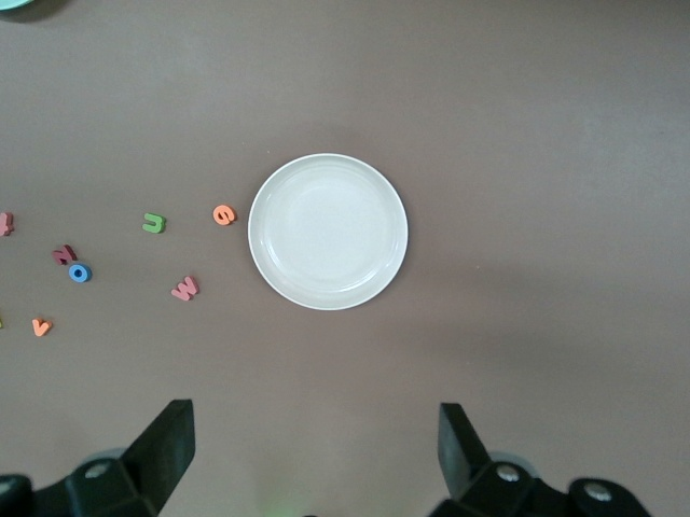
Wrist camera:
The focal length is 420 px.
[request] In this picture, how far from the camera is the point at (441, 105) in centimetres?
[reply] 49.9 cm
[request] Give me the direct distance from the point at (318, 301) to the beige plate located at (329, 231). Give it in centimetres.
[reply] 9.3 cm
[request] Tell me how far it is between the point at (10, 139) and the point at (384, 478). Give it in centimetres.
[reply] 70.0 cm
